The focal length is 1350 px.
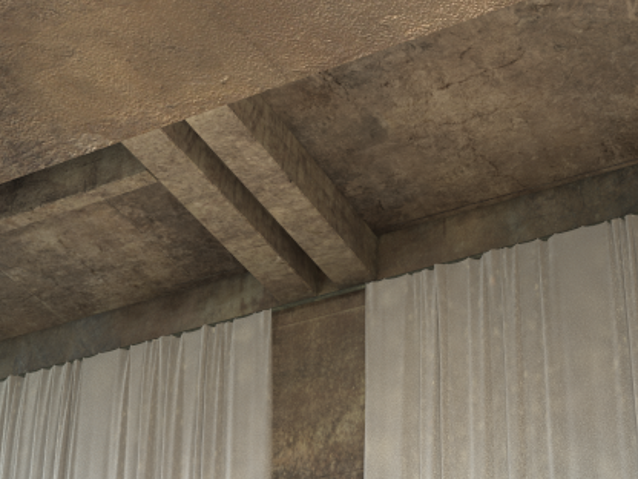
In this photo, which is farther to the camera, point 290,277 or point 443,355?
point 290,277

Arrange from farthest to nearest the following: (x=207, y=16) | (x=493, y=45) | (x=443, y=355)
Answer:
1. (x=443, y=355)
2. (x=493, y=45)
3. (x=207, y=16)

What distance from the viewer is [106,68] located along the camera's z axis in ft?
12.9

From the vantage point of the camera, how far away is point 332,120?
1274 cm

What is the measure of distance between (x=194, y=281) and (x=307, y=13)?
11394 millimetres

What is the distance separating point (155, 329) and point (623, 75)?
5.81 metres

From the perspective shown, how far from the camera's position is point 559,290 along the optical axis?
41.5 ft

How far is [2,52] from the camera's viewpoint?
12.8 ft

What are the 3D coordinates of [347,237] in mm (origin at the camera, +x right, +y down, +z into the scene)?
(276, -11, 13513)

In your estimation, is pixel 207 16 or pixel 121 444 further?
pixel 121 444

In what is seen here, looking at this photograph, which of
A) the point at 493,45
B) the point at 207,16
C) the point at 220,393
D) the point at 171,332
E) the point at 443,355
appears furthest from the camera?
the point at 171,332

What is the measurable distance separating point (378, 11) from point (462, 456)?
351 inches

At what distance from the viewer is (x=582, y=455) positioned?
38.2ft

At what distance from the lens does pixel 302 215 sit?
42.8 feet

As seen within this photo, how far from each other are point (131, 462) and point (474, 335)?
391cm

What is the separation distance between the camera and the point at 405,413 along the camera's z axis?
12.7 meters

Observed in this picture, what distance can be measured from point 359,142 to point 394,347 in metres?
2.00

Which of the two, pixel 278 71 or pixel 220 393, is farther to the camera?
pixel 220 393

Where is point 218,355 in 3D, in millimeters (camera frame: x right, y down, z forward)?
(-1060, 1222, 14189)

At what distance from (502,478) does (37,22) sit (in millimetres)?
8895

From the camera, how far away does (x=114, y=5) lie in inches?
147

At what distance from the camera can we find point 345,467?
1290cm

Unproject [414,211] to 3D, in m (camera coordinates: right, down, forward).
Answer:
(0.96, -0.27, 13.89)
